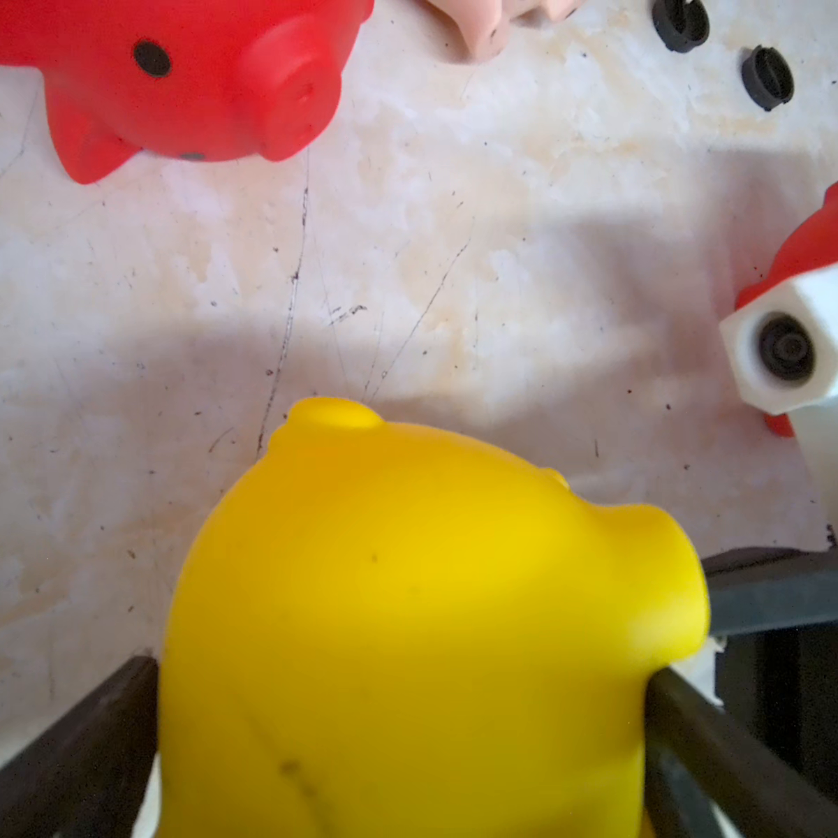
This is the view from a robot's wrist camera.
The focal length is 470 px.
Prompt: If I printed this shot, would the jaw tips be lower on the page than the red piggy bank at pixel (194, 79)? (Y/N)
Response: Y.

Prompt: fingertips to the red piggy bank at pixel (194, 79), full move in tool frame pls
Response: 4.5 cm to the left, 10.4 cm up, 6.8 cm forward.

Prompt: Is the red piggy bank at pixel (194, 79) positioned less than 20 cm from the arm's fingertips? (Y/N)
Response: Y.

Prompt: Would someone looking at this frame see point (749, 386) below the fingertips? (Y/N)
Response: N.

